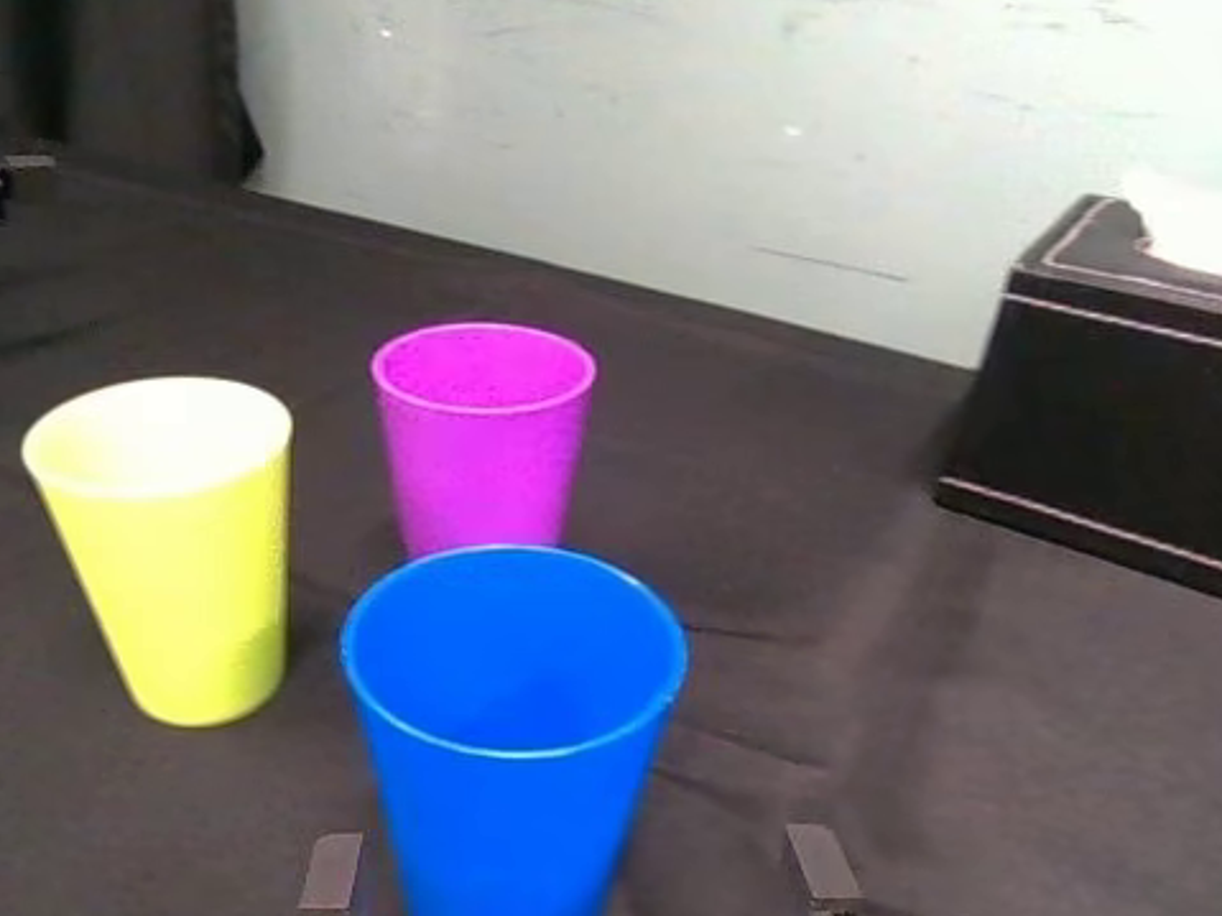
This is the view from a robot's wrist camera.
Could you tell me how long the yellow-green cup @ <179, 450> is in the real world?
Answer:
9.4cm
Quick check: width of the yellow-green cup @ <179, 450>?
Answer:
5.2cm
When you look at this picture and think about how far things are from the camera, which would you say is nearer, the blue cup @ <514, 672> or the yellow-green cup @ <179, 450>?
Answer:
The blue cup
